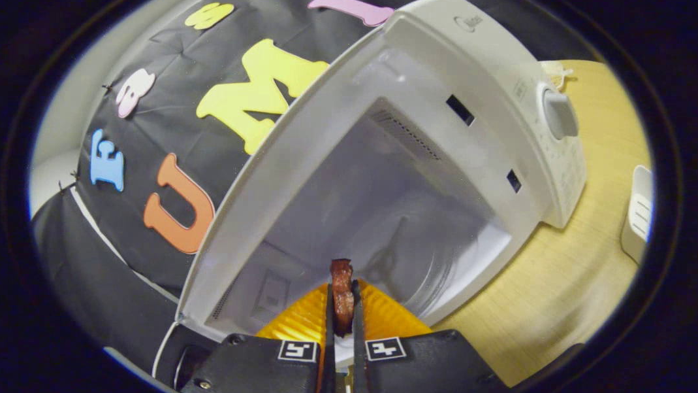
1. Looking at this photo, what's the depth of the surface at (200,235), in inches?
20.9in
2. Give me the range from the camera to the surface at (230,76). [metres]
0.463m
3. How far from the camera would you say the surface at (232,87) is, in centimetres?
47.5cm
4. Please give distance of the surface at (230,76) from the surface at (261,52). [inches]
5.0in
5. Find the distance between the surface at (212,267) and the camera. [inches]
4.0in
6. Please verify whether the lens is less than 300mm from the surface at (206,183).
no
